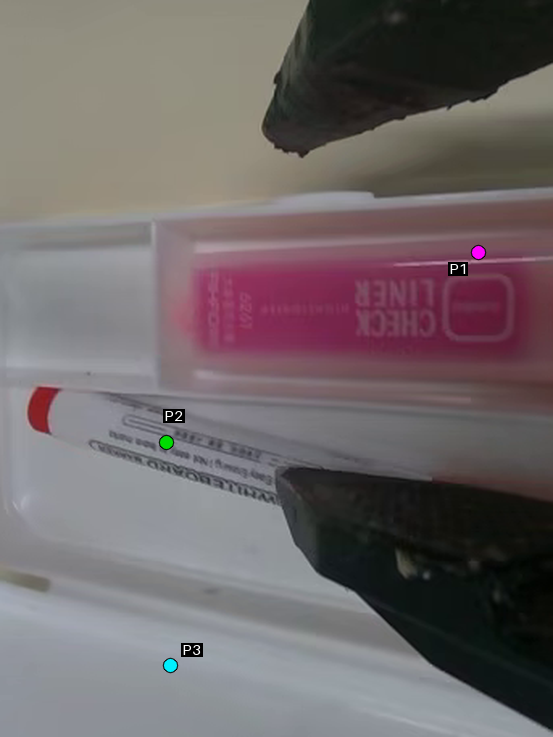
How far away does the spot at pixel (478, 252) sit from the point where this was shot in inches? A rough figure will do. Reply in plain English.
About 4 inches from the camera.
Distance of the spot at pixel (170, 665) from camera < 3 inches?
no
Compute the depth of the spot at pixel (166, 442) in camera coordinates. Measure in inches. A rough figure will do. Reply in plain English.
Roughly 6 inches from the viewpoint.
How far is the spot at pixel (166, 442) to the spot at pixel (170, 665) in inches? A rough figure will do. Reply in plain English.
Close to 2 inches.
